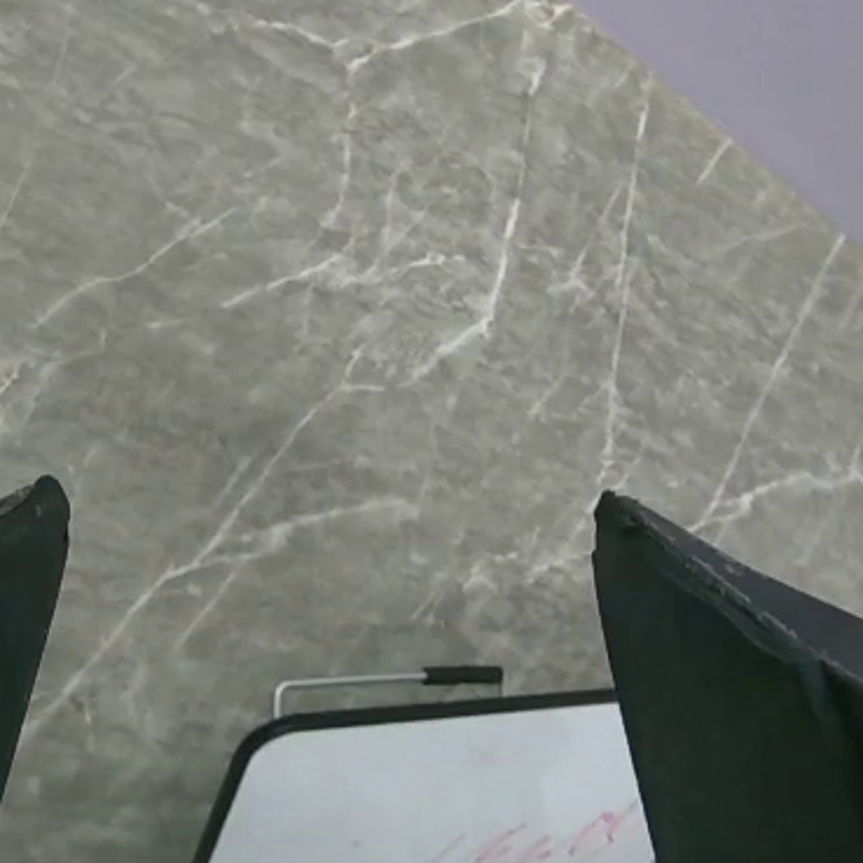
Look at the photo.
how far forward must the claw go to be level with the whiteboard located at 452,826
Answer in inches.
1.4 in
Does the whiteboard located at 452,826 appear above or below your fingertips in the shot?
Below
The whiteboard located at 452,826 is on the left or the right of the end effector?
Right
